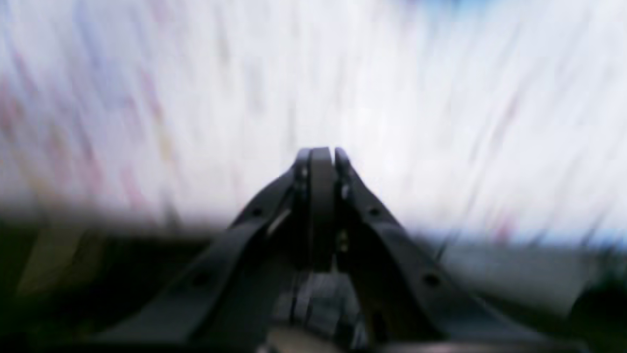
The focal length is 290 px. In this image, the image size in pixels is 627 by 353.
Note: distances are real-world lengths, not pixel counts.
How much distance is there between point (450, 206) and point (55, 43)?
10.45 inches

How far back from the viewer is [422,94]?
18.1 centimetres

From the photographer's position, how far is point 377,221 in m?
0.080

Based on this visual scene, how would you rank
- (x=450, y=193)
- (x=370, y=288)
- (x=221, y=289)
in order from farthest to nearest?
1. (x=450, y=193)
2. (x=370, y=288)
3. (x=221, y=289)

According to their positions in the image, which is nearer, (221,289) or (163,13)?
(221,289)

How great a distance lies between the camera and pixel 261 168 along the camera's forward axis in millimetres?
176

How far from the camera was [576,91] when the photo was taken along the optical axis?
0.179 metres

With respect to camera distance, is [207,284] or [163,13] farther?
[163,13]

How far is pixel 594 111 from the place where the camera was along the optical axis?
0.582 ft

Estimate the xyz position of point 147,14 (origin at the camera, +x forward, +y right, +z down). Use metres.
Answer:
(0.191, -0.107, -0.104)

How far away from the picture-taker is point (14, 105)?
182 millimetres

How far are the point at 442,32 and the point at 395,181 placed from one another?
100mm

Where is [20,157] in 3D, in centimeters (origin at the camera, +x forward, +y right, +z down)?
(18.0, -18.0, -1.2)

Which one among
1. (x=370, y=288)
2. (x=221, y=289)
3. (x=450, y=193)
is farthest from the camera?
(x=450, y=193)

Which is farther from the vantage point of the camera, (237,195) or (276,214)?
(237,195)

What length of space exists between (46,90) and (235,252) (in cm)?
19.9

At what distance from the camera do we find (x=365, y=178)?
0.174 m

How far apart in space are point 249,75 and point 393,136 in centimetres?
9.7

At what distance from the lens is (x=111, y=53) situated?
189 mm

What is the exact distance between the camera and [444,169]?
0.570 feet

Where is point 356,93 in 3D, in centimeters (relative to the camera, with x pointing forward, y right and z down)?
(18.2, 2.7, -5.1)

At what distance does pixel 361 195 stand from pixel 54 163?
0.194 metres

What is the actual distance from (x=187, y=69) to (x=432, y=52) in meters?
0.155
